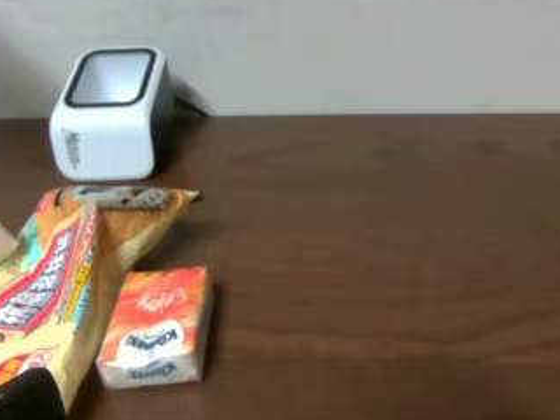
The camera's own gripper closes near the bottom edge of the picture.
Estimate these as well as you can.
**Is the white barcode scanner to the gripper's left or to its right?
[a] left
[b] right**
[a]

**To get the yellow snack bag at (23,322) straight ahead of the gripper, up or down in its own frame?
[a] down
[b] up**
[a]

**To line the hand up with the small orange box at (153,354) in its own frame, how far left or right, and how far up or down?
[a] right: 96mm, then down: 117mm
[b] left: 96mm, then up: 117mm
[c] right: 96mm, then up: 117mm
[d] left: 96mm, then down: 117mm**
[d]

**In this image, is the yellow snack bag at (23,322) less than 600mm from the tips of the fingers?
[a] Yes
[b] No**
[a]

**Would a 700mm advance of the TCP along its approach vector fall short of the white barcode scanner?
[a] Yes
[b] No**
[b]

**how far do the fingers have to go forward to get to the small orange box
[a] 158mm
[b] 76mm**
[a]

